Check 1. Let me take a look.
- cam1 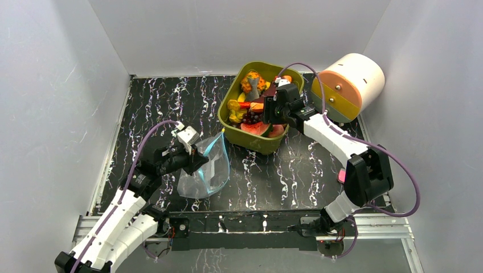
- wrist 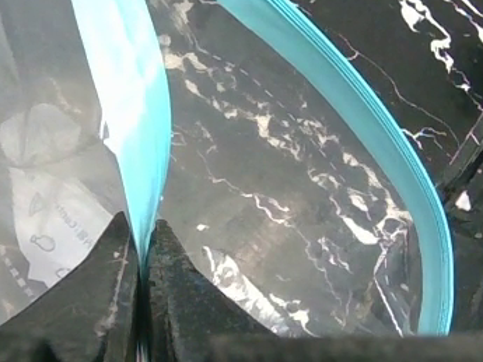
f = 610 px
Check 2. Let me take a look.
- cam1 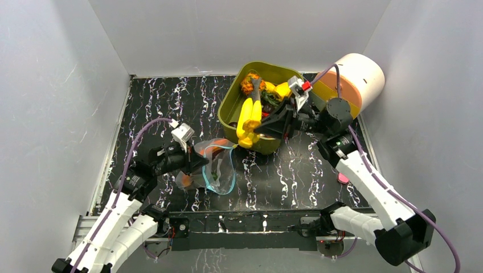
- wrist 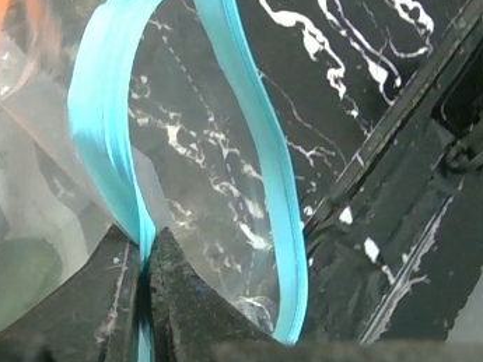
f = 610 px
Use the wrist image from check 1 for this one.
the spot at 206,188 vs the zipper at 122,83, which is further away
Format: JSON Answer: {"value": "spot at 206,188"}
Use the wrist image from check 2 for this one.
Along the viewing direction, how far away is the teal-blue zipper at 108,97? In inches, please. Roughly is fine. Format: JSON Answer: {"value_in": 3}
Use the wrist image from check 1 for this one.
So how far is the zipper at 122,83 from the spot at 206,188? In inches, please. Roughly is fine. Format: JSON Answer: {"value_in": 9}
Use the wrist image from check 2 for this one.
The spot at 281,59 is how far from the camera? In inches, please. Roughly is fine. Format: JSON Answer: {"value_in": 17}
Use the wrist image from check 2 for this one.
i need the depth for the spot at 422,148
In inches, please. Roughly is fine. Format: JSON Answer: {"value_in": 19}
